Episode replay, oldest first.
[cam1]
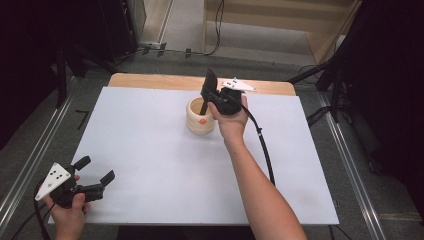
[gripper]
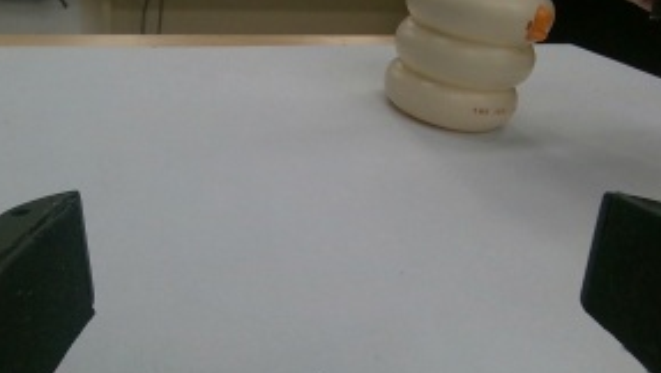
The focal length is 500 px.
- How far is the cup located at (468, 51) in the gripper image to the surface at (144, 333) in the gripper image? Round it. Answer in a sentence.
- Between the cup located at (468, 51) in the gripper image and the surface at (144, 333) in the gripper image, the distance is 28 centimetres.
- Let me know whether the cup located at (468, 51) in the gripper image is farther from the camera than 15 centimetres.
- Yes.
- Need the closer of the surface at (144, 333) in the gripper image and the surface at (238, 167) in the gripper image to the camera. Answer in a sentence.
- Comparing the surface at (144, 333) in the gripper image with the surface at (238, 167) in the gripper image, the nearer to the camera is the surface at (144, 333) in the gripper image.
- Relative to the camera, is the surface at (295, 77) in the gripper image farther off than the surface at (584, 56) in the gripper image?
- No.
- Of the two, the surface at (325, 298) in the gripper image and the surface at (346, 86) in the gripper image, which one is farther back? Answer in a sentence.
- Comparing the surface at (325, 298) in the gripper image with the surface at (346, 86) in the gripper image, the object at greater depth is the surface at (346, 86) in the gripper image.
